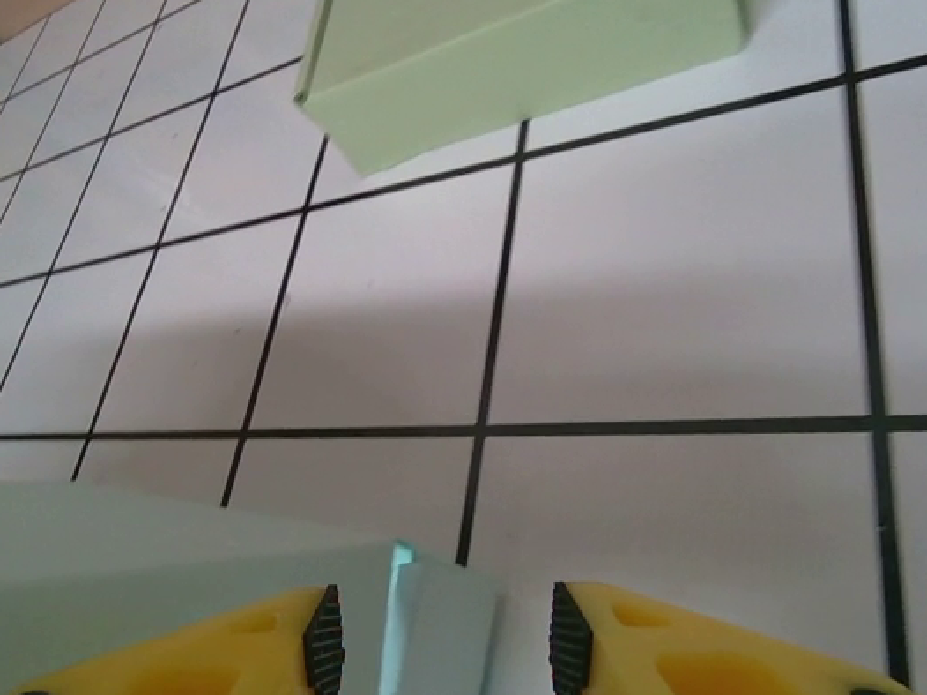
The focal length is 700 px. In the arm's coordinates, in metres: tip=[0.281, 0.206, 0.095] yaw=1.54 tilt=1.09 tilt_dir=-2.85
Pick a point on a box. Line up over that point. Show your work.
Box: at (450, 642)
Spot straight below the gripper: (641, 683)
Error right in the image ≈ -0.037 m
Error up in the image ≈ 0.010 m
Image right, in the arm's axes = (cos(yaw), sin(yaw)) = (cos(1.54), sin(1.54)) = (0.031, 1.000)
Image up, in the arm's axes = (-sin(yaw), cos(yaw)) = (-1.000, 0.031)
Move = error right · image right + error up · image up = -0.037 · (0.031, 1.000) + 0.010 · (-1.000, 0.031) = (-0.011, -0.037) m
Goal = tip + move = (0.281, 0.206) + (-0.011, -0.037) = (0.270, 0.169) m
Distance to move = √((-0.011)² + (-0.037)²) = 0.039 m
Already lined up (within 0.02 m)? 0.039 ≥ 0.02, so no
